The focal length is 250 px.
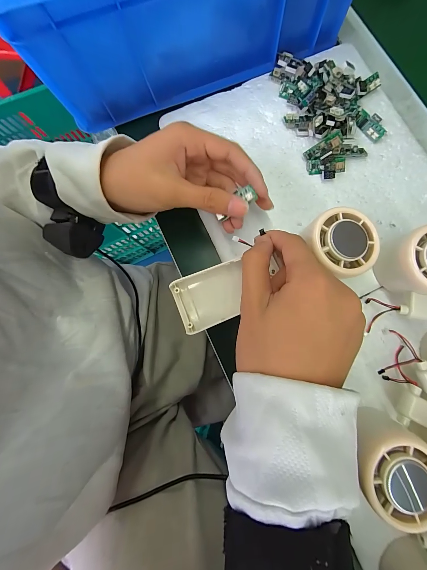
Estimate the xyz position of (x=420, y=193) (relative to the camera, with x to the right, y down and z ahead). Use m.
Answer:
(0.217, -0.096, 0.227)

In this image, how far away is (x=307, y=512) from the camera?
4.51 inches

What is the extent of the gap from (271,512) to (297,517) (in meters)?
0.011

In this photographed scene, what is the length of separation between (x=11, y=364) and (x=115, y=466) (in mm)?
124

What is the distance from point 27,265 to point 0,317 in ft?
0.202

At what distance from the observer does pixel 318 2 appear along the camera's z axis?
224 millimetres

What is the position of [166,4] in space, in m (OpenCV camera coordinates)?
(-0.037, -0.228, 0.186)

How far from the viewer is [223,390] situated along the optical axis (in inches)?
20.28

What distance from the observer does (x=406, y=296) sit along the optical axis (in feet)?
0.646

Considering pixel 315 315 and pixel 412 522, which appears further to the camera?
pixel 412 522

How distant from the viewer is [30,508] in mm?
172

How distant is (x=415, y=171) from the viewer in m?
0.229

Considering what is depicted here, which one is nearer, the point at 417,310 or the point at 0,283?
the point at 417,310

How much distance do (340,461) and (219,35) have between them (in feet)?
1.183

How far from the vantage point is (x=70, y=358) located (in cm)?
27.5

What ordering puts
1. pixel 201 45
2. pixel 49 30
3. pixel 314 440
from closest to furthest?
1. pixel 314 440
2. pixel 49 30
3. pixel 201 45

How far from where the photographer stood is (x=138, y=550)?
22.6cm

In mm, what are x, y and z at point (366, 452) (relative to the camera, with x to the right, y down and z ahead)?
(109, 115, 174)

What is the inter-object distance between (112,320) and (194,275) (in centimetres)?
16.0

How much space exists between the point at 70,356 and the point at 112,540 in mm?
159

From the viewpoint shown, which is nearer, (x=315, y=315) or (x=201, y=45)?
(x=315, y=315)

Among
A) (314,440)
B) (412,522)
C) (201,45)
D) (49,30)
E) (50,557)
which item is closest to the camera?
(314,440)

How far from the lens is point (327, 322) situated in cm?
13.3
